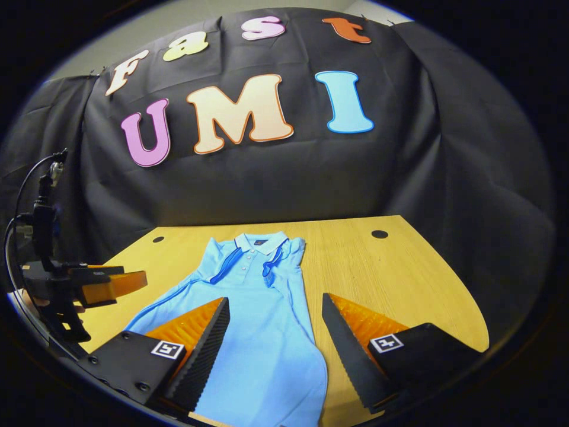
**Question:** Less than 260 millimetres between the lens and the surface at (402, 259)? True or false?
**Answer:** false

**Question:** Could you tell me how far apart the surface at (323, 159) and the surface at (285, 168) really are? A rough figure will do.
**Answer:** 135 millimetres

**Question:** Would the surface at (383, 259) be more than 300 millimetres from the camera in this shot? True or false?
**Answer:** true

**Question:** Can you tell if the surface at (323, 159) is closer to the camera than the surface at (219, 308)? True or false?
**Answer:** false

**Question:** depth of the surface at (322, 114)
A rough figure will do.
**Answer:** 552 millimetres

